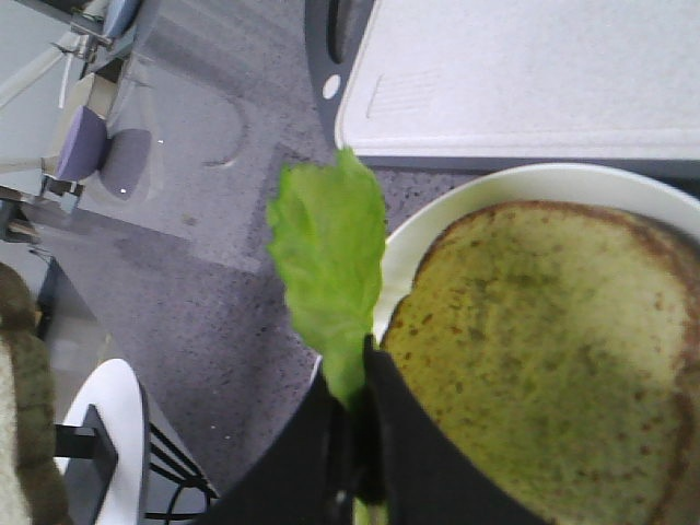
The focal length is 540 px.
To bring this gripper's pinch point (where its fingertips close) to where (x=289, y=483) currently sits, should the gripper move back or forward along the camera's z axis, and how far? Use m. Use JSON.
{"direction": "back", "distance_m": 0.047}

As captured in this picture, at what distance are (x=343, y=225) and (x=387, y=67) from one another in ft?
0.716

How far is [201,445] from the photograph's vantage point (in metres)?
0.354

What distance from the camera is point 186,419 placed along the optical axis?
383 millimetres

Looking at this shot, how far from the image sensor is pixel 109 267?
0.688 metres

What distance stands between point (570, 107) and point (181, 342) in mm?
343

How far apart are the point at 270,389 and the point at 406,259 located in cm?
14.4

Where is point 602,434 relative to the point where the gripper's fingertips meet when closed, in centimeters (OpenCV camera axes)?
(6.3, 1.6, 2.3)

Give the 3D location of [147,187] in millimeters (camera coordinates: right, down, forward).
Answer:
(-245, -76, 664)

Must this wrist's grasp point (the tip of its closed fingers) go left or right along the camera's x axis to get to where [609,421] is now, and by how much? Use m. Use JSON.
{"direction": "right", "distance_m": 0.064}

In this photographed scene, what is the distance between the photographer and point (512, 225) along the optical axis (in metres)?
0.180

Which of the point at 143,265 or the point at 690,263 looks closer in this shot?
the point at 690,263

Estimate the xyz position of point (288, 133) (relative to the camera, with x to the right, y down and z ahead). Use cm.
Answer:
(-4.3, -8.5, 39.7)

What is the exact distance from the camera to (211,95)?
0.572 meters

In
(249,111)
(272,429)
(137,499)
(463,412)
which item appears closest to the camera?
(463,412)

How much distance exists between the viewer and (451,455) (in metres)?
0.076

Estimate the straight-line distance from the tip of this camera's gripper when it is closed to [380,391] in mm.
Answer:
23

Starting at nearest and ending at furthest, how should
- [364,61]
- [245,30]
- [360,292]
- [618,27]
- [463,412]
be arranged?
[360,292], [463,412], [618,27], [364,61], [245,30]

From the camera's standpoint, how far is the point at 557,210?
17.0 centimetres

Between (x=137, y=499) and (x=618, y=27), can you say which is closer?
(x=618, y=27)

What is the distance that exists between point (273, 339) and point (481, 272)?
0.175 m

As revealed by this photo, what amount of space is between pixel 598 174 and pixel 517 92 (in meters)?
0.073

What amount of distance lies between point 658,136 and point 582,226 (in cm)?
4.0

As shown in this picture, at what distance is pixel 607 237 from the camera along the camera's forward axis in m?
0.155

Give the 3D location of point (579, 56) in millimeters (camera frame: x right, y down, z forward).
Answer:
(87, -72, 204)

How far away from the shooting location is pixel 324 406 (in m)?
0.090
